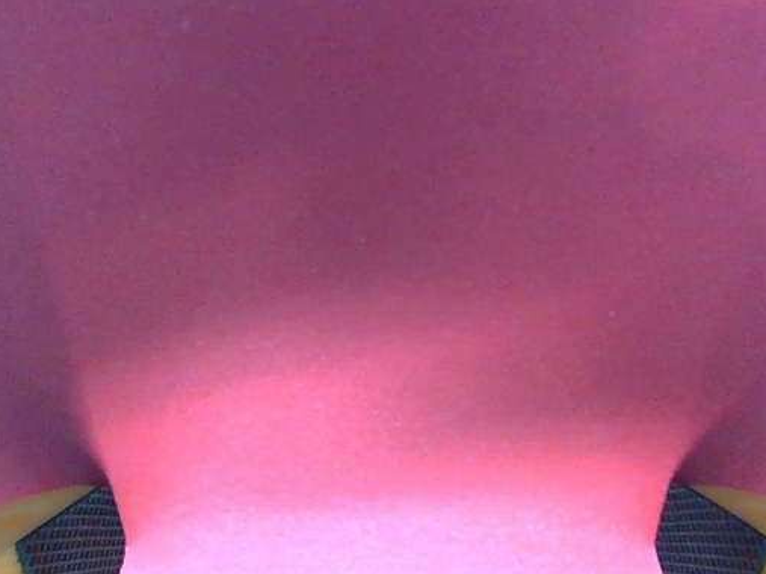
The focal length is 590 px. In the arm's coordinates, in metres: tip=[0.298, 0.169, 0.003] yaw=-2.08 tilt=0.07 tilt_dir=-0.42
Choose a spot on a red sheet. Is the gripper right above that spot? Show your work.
Red sheet: pixel (379, 304)
Spot straight below the gripper: (390, 512)
Gap right in the image ≈ -0.001 m
Gap up in the image ≈ 0.037 m
Image right, in the arm's axes = (cos(yaw), sin(yaw)) = (cos(-2.08), sin(-2.08)) = (-0.487, -0.873)
Image up, in the arm's axes = (-sin(yaw), cos(yaw)) = (0.873, -0.487)
Move = gap right × image right + gap up × image up = -0.001 × (-0.487, -0.873) + 0.037 × (0.873, -0.487) = (0.033, -0.017) m
Target = tip + move = (0.298, 0.169) + (0.033, -0.017) = (0.331, 0.152) m
Distance to move = √(0.033² + (-0.017)²) = 0.037 m
Lined up (within 0.02 m)? 0.037 ≥ 0.02, so no
